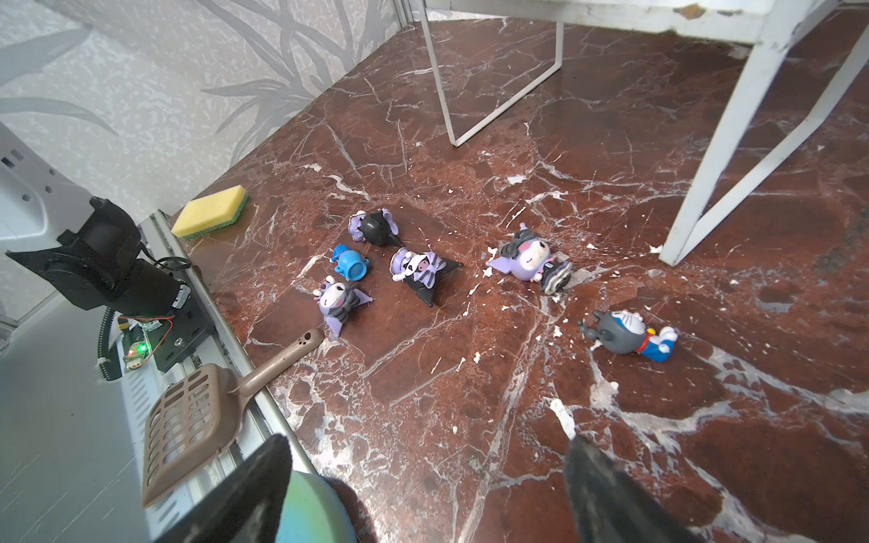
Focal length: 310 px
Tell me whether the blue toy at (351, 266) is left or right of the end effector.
Left.
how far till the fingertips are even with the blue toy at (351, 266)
235 mm.
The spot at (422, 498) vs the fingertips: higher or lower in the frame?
Lower.
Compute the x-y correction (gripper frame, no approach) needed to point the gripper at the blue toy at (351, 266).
Left by 74 mm and down by 54 mm.
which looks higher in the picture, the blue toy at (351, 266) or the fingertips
The blue toy at (351, 266).
